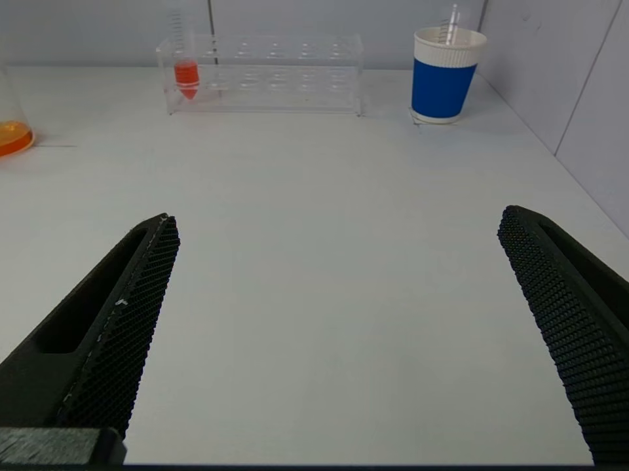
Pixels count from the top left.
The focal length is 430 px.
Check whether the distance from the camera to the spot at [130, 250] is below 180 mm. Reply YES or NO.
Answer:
YES
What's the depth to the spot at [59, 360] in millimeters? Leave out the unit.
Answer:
74
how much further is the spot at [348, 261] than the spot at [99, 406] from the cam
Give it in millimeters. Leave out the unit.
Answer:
242
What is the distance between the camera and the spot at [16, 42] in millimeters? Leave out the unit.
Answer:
640
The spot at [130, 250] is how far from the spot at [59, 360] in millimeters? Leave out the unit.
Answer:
38
